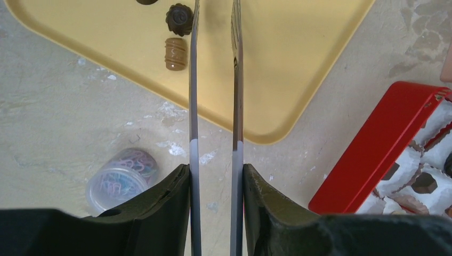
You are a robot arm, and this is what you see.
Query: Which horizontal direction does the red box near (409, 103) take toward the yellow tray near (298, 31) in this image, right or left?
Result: left
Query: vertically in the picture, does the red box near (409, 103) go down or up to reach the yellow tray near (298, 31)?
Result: up
